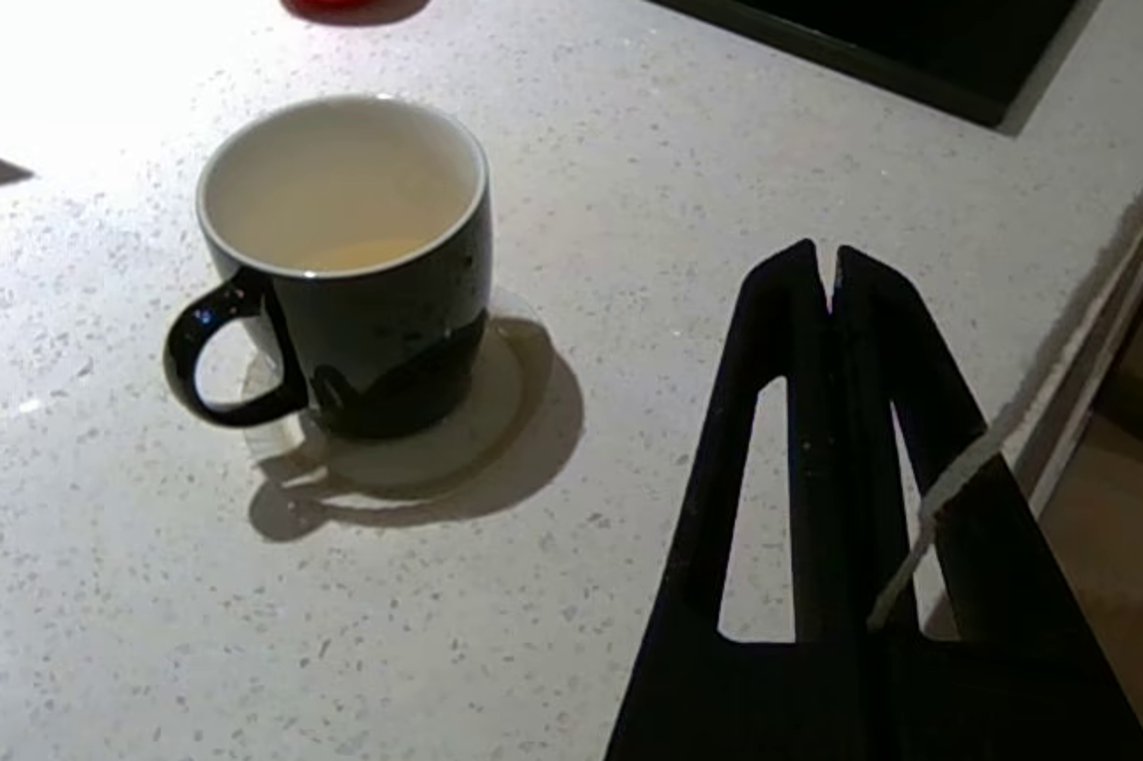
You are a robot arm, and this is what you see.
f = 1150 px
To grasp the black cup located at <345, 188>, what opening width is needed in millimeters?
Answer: 86 millimeters
